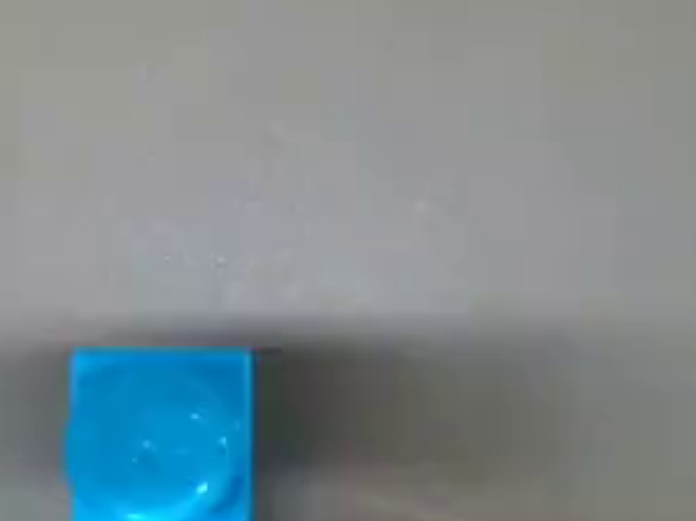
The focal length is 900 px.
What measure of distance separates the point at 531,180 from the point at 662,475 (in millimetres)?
67

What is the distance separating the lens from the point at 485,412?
192mm

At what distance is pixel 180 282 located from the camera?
0.616ft

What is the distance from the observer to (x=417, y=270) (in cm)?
19.3

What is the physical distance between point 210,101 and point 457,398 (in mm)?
81

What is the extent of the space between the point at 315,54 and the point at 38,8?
5.9cm

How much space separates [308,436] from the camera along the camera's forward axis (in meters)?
0.188

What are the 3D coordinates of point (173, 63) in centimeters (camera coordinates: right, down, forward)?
(-3.7, -4.1, 19.2)

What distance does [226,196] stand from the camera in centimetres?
19.0

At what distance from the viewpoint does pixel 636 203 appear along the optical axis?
19.8cm

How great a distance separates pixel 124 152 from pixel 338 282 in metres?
0.053

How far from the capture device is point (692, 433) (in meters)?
0.195

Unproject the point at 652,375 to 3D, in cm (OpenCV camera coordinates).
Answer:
(6.2, 2.4, 19.6)

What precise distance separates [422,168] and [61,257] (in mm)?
78

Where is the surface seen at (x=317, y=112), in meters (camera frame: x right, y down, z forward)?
(-0.007, -0.030, 0.194)

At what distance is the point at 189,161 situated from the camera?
190 mm

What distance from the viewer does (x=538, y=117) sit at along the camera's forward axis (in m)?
0.198

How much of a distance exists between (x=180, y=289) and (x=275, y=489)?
0.047 m
